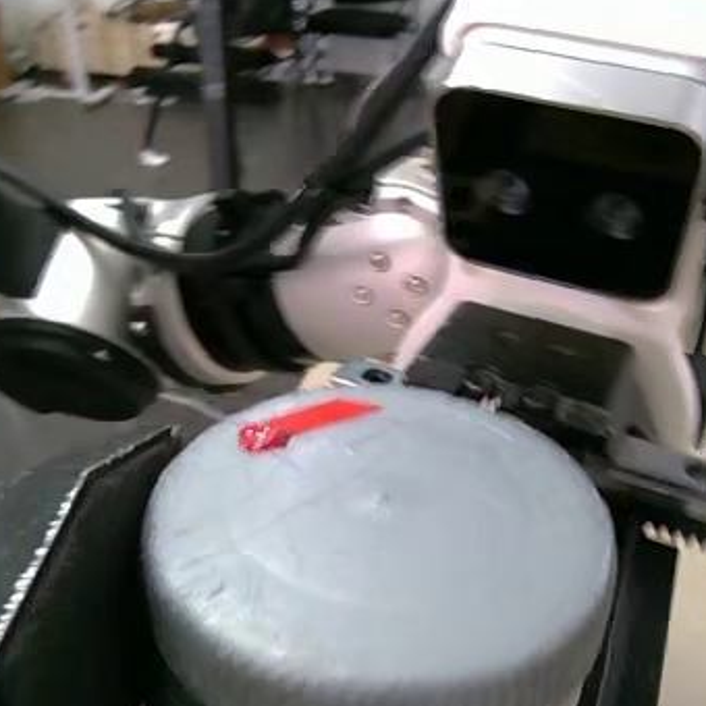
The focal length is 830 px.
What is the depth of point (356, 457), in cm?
8.8
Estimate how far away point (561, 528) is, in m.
0.083
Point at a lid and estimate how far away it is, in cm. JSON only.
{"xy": [383, 590], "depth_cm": 7.4}
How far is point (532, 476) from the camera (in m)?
0.089
